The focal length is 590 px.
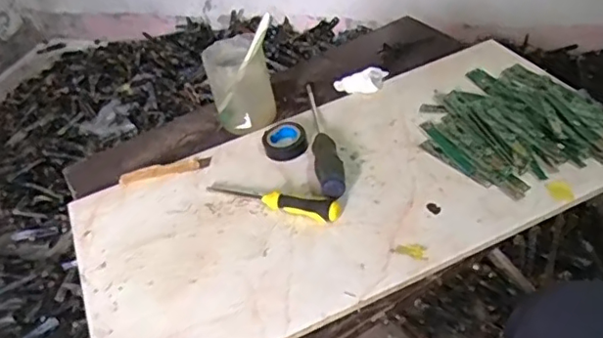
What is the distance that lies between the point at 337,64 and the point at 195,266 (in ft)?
1.230

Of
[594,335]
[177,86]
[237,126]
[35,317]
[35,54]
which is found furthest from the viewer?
[35,54]

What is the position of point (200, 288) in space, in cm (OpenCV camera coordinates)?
(-9.5, 11.2, 55.1)

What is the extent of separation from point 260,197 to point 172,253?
0.107 meters

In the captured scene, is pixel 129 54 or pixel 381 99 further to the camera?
pixel 129 54

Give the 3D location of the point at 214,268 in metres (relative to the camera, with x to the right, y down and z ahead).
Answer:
(-0.084, 0.096, 0.568)

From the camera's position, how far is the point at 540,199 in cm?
57.2

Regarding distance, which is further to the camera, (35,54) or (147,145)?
(35,54)

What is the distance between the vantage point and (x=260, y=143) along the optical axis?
2.240 ft

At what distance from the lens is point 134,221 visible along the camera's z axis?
635 millimetres

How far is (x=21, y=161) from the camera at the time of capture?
4.615ft

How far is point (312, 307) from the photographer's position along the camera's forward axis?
0.519 metres

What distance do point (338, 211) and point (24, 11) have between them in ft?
5.041

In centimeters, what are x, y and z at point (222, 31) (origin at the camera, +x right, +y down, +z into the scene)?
(-21.4, -37.4, 159.9)

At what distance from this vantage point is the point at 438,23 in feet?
4.405

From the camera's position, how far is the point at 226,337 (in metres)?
0.505

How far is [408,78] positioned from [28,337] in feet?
2.593

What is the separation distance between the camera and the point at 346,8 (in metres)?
1.446

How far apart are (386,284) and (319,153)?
0.177 metres

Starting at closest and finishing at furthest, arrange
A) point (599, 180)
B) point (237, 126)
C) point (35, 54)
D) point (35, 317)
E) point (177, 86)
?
point (599, 180), point (237, 126), point (35, 317), point (177, 86), point (35, 54)

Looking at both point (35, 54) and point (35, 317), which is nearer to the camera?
point (35, 317)

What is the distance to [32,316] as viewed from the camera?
1.063 metres

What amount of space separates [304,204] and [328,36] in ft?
3.174
